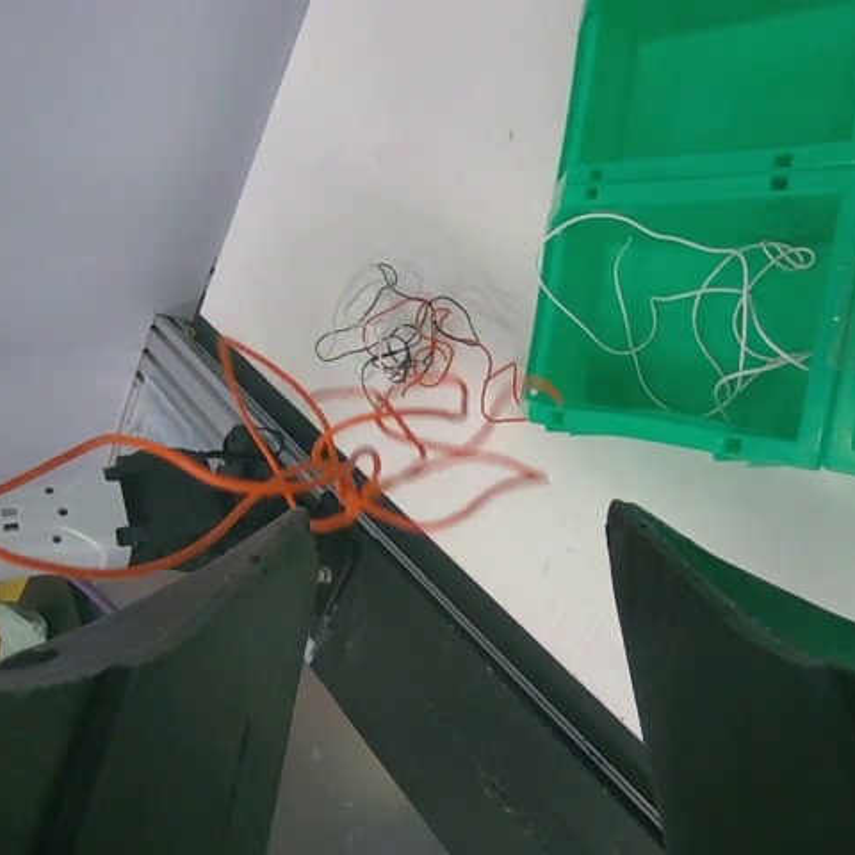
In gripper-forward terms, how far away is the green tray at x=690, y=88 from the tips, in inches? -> It's 12.7in.
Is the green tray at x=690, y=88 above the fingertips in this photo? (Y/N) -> Y.
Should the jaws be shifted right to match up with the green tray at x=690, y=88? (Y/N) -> Y
